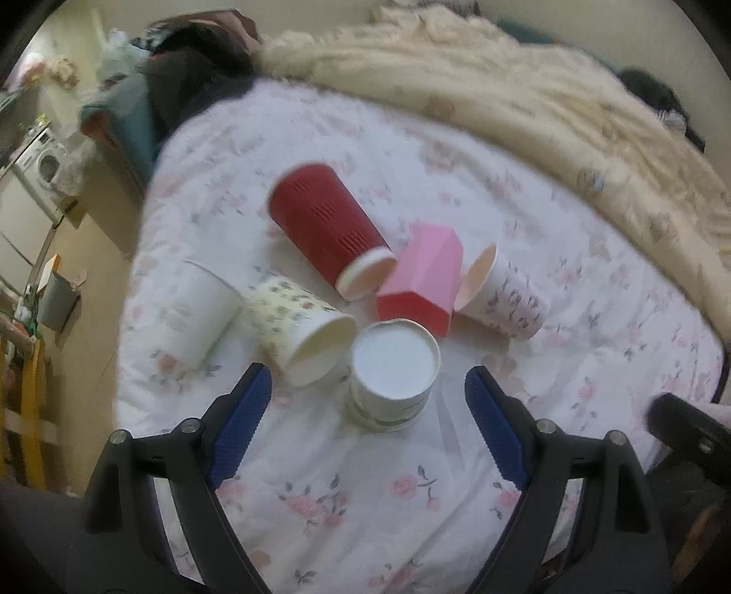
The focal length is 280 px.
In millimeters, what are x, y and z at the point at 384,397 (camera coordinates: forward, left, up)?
(148, -10, -58)

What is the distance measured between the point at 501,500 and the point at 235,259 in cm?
35.0

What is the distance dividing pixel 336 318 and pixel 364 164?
0.277m

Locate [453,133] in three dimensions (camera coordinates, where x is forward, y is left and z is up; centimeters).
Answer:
(40.5, -14.6, 27.1)

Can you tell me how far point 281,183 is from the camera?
0.248 meters

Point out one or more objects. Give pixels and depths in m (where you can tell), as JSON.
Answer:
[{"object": "pink faceted cup", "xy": [423, 279], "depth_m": 0.207}, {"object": "floral bed sheet", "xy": [320, 494], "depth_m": 0.173}, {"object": "red cup", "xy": [327, 233], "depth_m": 0.237}, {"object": "patterned cup", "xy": [500, 295], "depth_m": 0.205}, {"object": "plain white cup", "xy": [197, 311], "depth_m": 0.202}, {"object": "washing machine", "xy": [44, 160]}]

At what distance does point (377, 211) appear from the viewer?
0.330 meters

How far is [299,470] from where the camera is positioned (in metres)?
0.184

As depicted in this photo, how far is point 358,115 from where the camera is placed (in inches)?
17.78

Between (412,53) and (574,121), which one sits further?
(412,53)

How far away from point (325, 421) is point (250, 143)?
0.449m

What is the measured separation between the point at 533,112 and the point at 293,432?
1.925 feet

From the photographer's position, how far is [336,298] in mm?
267

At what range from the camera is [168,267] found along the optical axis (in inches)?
10.72

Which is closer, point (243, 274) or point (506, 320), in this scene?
point (506, 320)

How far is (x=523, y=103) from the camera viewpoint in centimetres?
37.1

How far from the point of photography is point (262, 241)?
303mm

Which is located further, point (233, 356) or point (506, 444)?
point (233, 356)
